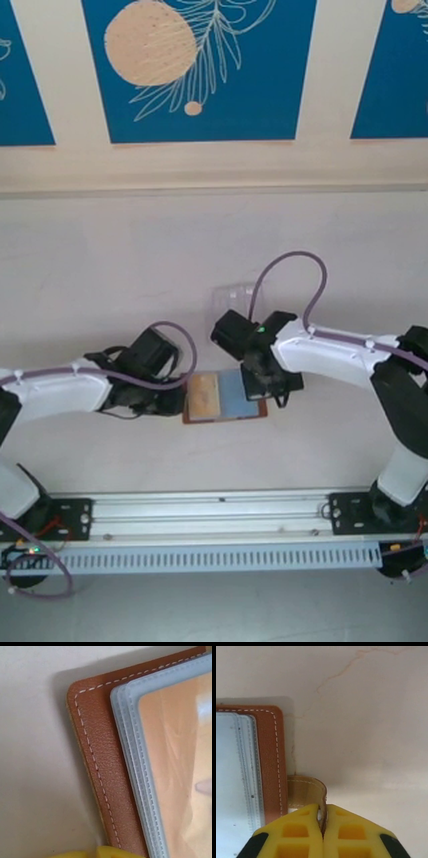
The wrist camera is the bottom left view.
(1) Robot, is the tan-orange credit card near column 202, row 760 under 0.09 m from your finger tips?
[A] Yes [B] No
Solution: A
